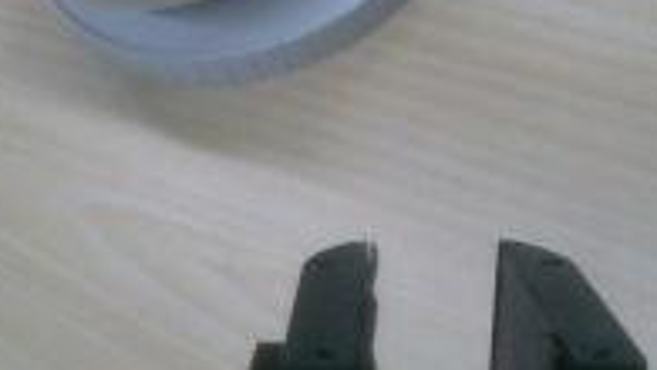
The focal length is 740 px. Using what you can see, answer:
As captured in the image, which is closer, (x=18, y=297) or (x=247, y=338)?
(x=247, y=338)

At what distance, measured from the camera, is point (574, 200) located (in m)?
0.22

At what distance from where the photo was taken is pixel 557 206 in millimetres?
218

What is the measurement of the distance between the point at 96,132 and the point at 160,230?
48 millimetres

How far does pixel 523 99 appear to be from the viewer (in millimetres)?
236

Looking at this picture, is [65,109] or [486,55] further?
[65,109]

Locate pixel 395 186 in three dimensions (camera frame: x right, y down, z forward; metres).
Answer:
(0.022, 0.001, 0.233)

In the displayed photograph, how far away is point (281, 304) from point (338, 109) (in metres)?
0.07

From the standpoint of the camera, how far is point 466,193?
0.23 m

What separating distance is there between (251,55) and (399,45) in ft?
0.17

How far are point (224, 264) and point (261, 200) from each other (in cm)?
2.4

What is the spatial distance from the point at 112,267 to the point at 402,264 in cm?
9.6

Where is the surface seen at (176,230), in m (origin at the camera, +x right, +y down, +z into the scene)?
(-0.050, 0.015, 0.243)

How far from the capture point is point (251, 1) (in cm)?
25.7

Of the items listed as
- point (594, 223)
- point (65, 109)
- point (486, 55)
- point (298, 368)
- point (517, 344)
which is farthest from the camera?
point (65, 109)

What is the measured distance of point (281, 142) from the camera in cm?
24.9

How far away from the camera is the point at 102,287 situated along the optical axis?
0.24 meters

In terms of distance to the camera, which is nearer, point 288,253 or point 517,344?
point 517,344

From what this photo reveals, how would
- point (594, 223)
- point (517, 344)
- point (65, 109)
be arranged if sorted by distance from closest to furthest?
point (517, 344)
point (594, 223)
point (65, 109)

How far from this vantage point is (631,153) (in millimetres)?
220

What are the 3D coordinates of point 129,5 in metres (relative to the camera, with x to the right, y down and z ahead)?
(-0.061, -0.055, 0.234)

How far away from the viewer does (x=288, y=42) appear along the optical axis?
24.9 cm

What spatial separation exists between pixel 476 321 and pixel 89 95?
0.16 meters
